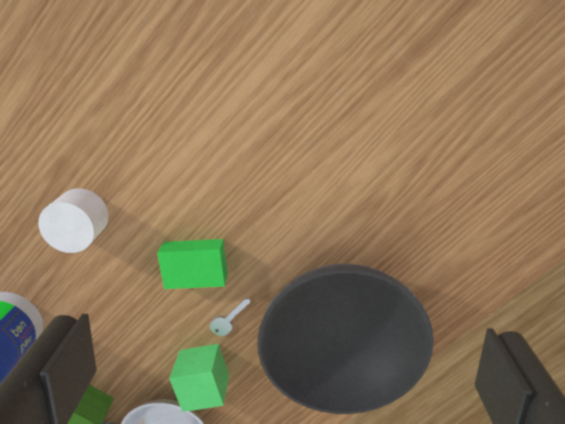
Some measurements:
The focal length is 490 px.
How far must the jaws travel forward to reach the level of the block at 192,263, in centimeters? about 28.2 cm
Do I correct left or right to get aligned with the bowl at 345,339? right
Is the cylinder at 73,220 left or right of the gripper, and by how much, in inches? 7.3 in to the left
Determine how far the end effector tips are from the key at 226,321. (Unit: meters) about 0.367 m
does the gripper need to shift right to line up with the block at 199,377 no
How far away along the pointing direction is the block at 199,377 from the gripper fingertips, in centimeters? about 26.2 cm
